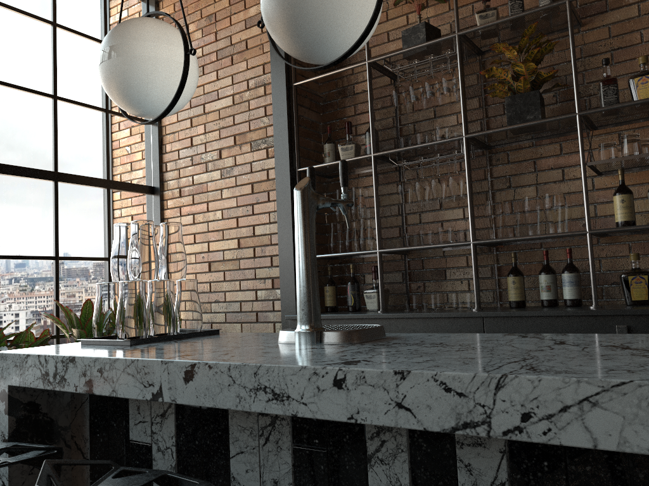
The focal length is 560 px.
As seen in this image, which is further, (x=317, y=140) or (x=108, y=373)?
(x=317, y=140)

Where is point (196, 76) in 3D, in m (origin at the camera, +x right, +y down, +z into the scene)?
(-0.45, -0.58, 1.95)

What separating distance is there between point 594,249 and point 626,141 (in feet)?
2.01

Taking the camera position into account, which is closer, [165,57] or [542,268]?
[165,57]

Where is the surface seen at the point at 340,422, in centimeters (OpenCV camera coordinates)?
(4, 41, 130)

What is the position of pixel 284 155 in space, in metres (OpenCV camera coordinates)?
(-0.26, -0.57, 3.64)

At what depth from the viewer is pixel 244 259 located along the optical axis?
3808mm

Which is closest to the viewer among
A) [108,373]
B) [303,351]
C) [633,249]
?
[303,351]

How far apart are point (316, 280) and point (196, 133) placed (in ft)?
9.43

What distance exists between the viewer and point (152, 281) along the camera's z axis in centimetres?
196

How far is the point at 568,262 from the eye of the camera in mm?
2836

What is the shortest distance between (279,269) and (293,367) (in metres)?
2.51

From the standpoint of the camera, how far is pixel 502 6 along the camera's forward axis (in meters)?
3.31

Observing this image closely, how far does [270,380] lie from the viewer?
3.78 feet

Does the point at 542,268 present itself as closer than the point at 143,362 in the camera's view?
No

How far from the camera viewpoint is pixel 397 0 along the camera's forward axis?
354 cm

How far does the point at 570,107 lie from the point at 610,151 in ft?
1.63

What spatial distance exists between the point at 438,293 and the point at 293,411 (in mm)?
2319

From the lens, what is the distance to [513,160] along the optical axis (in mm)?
3213

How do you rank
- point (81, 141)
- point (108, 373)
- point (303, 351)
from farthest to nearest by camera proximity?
point (81, 141) > point (108, 373) > point (303, 351)

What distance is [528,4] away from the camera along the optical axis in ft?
10.5

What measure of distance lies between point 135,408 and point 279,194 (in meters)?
2.12

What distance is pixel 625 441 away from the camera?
2.59 feet
